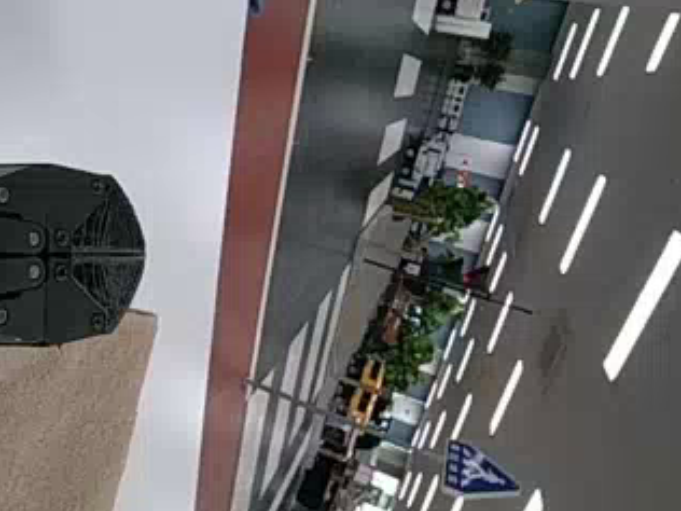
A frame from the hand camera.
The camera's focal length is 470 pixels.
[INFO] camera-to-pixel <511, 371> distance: 7.27 metres
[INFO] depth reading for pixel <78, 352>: 0.28 metres
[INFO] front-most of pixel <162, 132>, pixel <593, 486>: Pixel <162, 132>
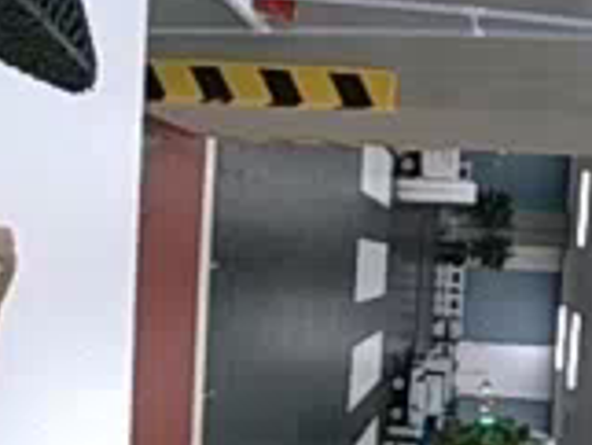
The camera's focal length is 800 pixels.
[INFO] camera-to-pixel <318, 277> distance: 5.41 metres
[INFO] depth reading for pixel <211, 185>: 3.35 metres
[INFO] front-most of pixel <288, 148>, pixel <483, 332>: Pixel <288, 148>
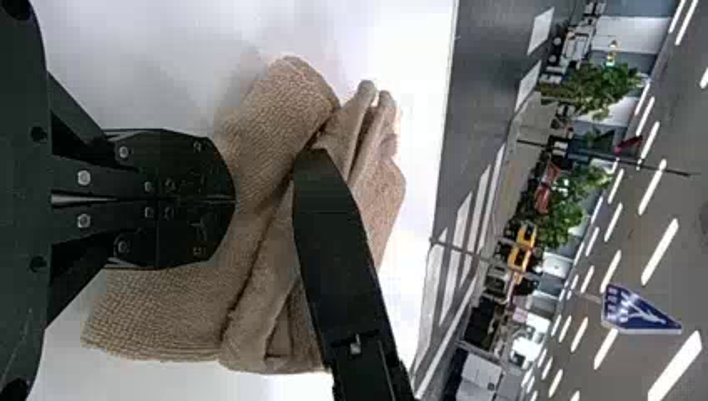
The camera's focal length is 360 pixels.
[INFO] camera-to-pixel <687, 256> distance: 4.68 metres
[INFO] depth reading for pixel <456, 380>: 7.58 metres
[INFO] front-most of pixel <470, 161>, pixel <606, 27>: Pixel <470, 161>
